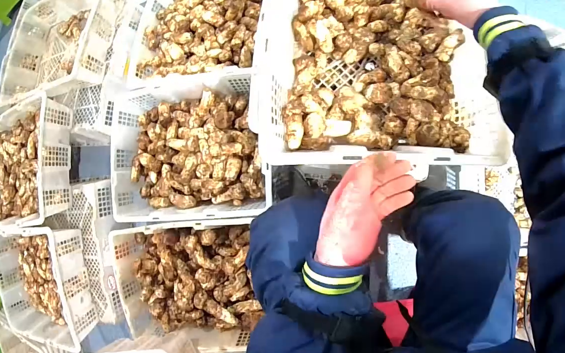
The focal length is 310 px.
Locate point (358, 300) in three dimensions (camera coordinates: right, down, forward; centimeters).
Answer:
(7.8, 13.3, 30.5)

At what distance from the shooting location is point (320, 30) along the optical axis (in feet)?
1.57

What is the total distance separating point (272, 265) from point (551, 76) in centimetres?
37.7

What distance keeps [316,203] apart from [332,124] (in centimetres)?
15.3

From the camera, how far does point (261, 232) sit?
1.322 feet

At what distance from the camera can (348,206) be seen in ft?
0.97

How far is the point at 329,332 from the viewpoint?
29.8cm

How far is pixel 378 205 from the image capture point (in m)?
0.35

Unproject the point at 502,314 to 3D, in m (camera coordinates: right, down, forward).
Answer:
(0.301, 0.192, 0.316)

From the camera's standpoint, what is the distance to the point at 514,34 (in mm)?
230

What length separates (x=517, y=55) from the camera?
0.23 metres

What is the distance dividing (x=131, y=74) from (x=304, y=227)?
0.71 meters

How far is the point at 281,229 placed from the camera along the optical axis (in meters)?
0.39

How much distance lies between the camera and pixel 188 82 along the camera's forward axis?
31.41 inches

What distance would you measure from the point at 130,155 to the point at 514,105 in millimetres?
892

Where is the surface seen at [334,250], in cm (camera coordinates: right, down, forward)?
(5.2, 7.6, 30.5)
